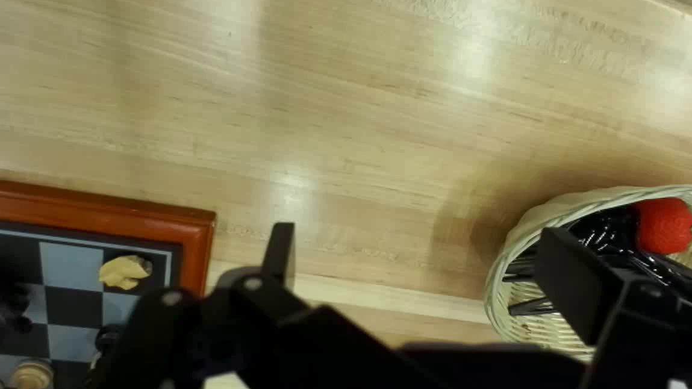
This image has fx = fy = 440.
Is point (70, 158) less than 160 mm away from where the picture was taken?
No.

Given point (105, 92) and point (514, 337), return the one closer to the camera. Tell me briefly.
The closer one is point (105, 92).

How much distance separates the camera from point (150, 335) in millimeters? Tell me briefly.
It's roughly 91 mm from the lens.

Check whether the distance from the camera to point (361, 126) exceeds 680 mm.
No.

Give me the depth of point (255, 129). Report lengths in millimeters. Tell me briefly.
Maybe 292 mm.

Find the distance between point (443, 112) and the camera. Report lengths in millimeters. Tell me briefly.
Estimated at 300 mm.

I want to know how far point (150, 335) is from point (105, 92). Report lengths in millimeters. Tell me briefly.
225 mm

